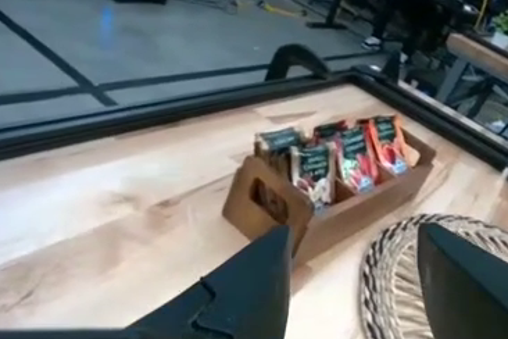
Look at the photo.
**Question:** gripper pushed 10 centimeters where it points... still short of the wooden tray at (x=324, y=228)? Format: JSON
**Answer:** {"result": true}

